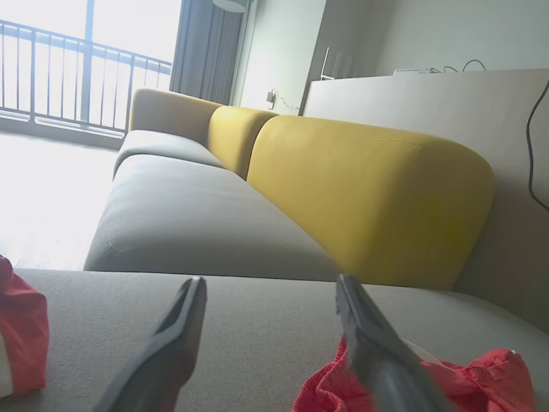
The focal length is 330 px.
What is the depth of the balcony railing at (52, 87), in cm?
293.1
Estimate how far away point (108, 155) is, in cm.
281.6
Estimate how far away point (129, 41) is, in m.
3.034
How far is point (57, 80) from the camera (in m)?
2.962
